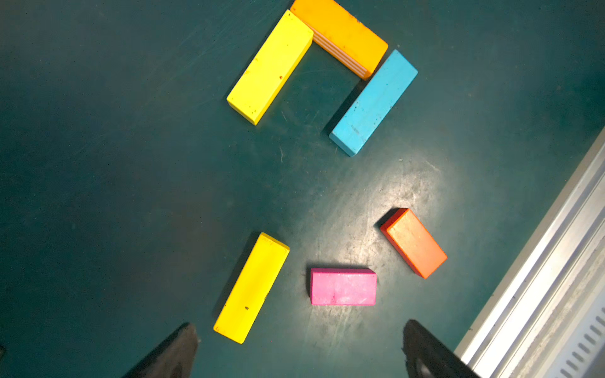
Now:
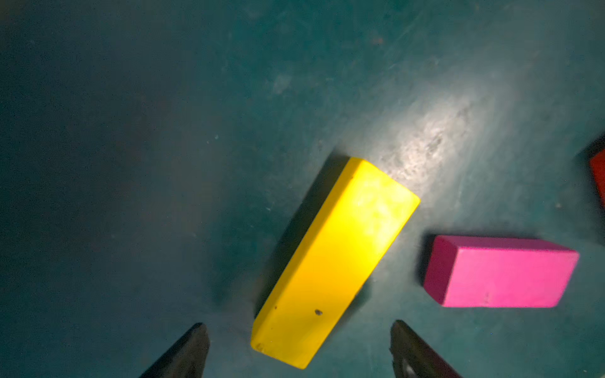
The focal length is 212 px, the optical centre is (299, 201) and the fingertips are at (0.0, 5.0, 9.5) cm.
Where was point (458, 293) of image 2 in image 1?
[316, 295]
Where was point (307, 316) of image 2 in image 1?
[241, 310]
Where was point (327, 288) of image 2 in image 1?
[251, 294]
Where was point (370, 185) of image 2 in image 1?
[265, 243]
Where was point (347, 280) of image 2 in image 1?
[260, 290]
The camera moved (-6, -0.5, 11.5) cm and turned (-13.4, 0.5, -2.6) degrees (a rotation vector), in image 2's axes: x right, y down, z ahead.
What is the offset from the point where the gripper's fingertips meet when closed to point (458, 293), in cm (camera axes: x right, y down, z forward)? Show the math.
Match in image 1: (316, 295)
Lens distortion: small
Without the rotation = (316, 295) rotated by (13.4, -0.5, 2.6) degrees = (310, 241)
Disparity in x = 310 - 458 = -148 px
Pixels from centre = 310 - 299 = 11 px
Depth = (focal length * move right - pixels from centre * move ahead) / disparity = (212 * (-6) - 11 * 11.5) / (-148) = (-1272 - 126.5) / (-148) = -1398.5 / (-148) = 9.4 cm
Right of the camera ≈ 7.1 cm
Down from the camera ≈ 3.8 cm
Offset = (right, down, depth) - fingertips = (7.1, 3.8, 9.4) - (0.0, 5.0, 9.5) = (7.1, -1.2, -0.1) cm
Would closing now pinch that exact spot? no
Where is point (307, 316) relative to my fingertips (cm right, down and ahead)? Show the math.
Match in image 1: (241, 310)
Lens distortion: small
Without the rotation = (241, 310) rotated by (13.4, -0.5, 2.6) degrees = (240, 251)
Disparity in x = 240 - 307 = -67 px
Pixels from centre = 240 - 299 = -59 px
Depth = (focal length * move right - pixels from centre * move ahead) / disparity = (212 * (-6) - (-59) * 11.5) / (-67) = (-1272 - (-678.5)) / (-67) = -593.5 / (-67) = 8.9 cm
Right of the camera ≈ 0.4 cm
Down from the camera ≈ 4.5 cm
Offset = (right, down, depth) - fingertips = (0.4, 4.5, 8.9) - (0.0, 5.0, 9.5) = (0.4, -0.5, -0.6) cm
Would closing now pinch that exact spot? yes
